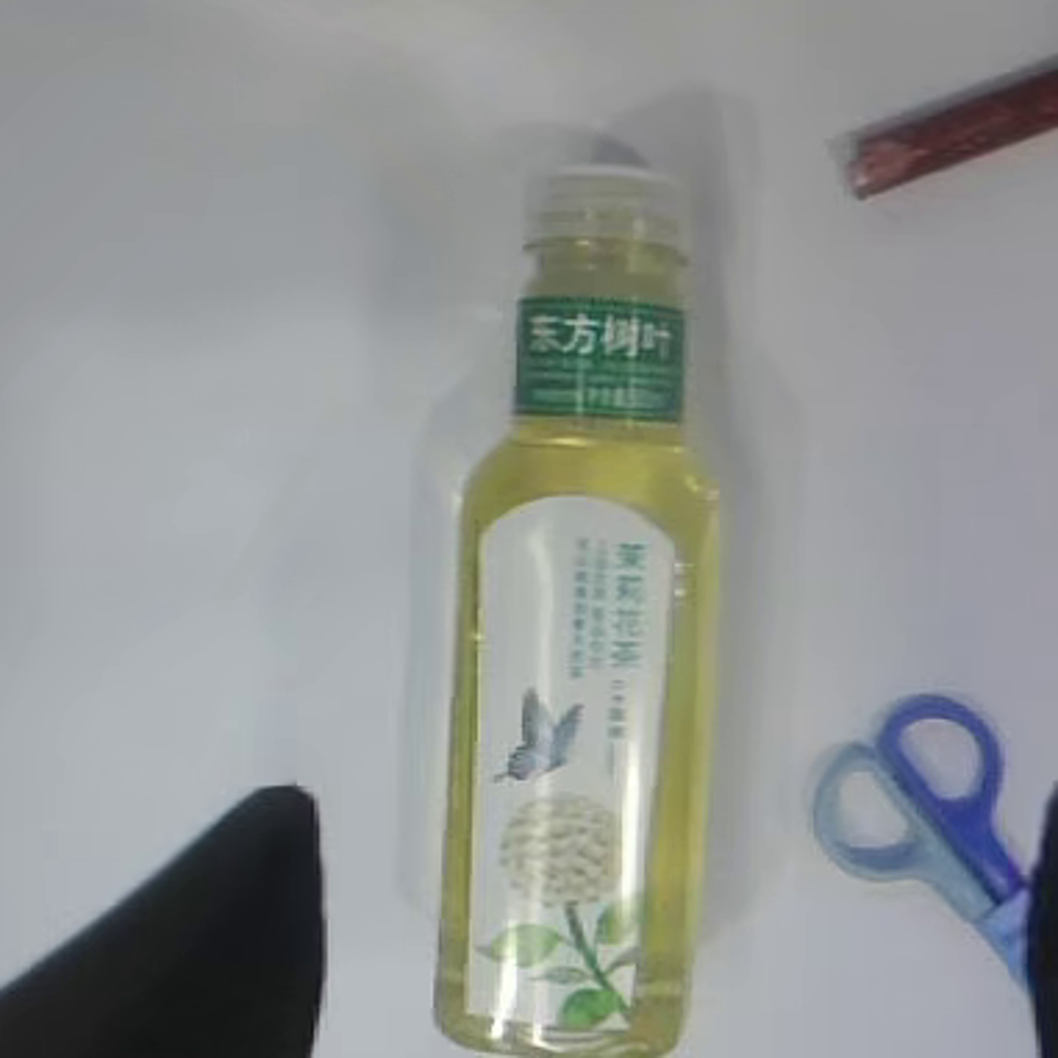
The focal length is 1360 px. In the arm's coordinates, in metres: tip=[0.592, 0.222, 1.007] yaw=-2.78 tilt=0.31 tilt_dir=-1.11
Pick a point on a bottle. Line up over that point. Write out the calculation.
Bottle: at (578, 626)
Spot straight below the gripper: (693, 611)
Error right in the picture ≈ -0.024 m
Error up in the picture ≈ -0.003 m
Picture right, in the arm's axes = (cos(yaw), sin(yaw)) = (cos(-2.78), sin(-2.78)) = (-0.935, -0.354)
Picture up, in the arm's axes = (-sin(yaw), cos(yaw)) = (0.354, -0.935)
Move = error right * picture right + error up * picture up = -0.024 * (-0.935, -0.354) + (-0.003) * (0.354, -0.935) = (0.021, 0.011) m
New position = tip + move = (0.592, 0.222) + (0.021, 0.011) = (0.613, 0.233) m
Distance to move = sqrt(0.021^2 + 0.011^2) = 0.024 m
Lined up already (within 0.02 m)? 0.024 >= 0.02, so no
